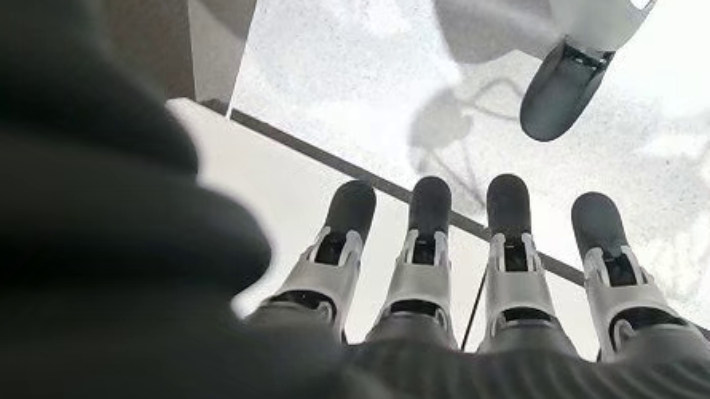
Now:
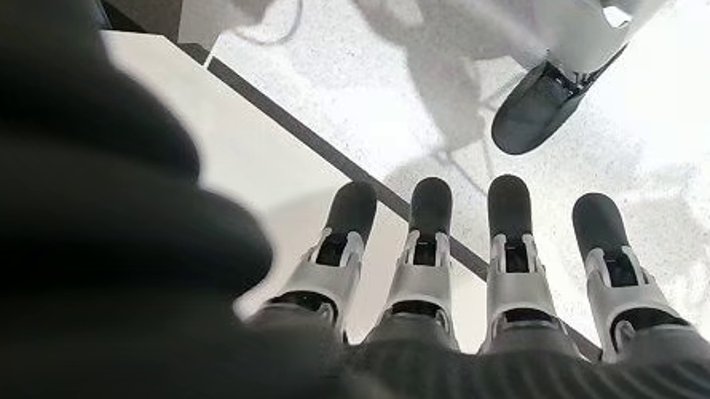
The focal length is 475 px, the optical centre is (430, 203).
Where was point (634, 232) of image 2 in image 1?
[682, 192]
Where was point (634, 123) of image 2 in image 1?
[661, 85]
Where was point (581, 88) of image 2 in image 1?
[604, 62]
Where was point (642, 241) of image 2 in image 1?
[692, 199]
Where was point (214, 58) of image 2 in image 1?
[234, 108]
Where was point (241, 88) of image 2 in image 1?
[266, 133]
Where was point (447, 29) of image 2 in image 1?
[456, 33]
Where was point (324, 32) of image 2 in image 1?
[335, 62]
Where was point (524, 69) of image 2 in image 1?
[538, 58]
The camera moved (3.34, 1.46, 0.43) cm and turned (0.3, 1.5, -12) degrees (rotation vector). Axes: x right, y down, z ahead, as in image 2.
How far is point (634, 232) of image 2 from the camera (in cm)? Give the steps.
In image 1: (682, 192)
Lens distortion: small
With the camera's turn undone = (682, 192) rotated by (-0.3, -1.5, 12) degrees = (663, 245)
Disparity in x = 663 - 634 = 29 px
Pixels from centre = 663 - 430 = 233 px
Depth = (focal length * move right - pixels from centre * move ahead) / disparity = (475 * 3.34 - 233 * 0.43) / 29 = (1586.5 - 100.19) / 29 = 1486.31 / 29 = 51.3 cm
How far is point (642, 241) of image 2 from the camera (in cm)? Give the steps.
In image 1: (692, 199)
Lens distortion: small
With the camera's turn undone = (692, 199) rotated by (-0.3, -1.5, 12) degrees = (671, 254)
Disparity in x = 671 - 642 = 29 px
Pixels from centre = 671 - 430 = 241 px
Depth = (focal length * move right - pixels from centre * move ahead) / disparity = (475 * 3.34 - 241 * 0.43) / 29 = (1586.5 - 103.63) / 29 = 1482.87 / 29 = 51.1 cm
